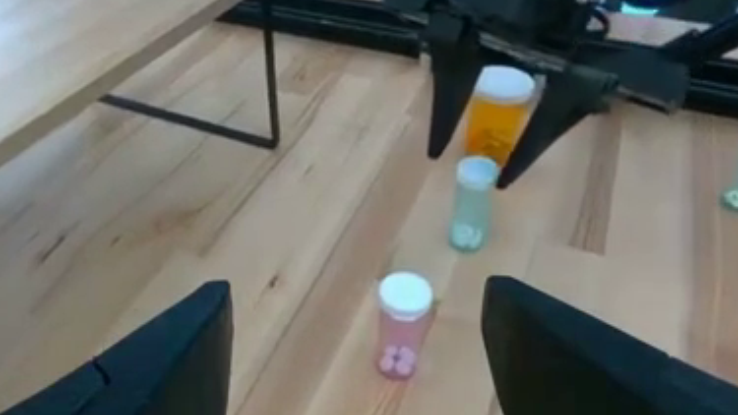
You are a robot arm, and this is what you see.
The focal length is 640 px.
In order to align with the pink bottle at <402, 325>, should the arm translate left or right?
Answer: right
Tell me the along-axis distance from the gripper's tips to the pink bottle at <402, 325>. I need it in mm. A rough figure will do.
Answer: around 185 millimetres
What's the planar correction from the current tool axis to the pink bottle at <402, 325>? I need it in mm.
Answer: right 42 millimetres, down 116 millimetres
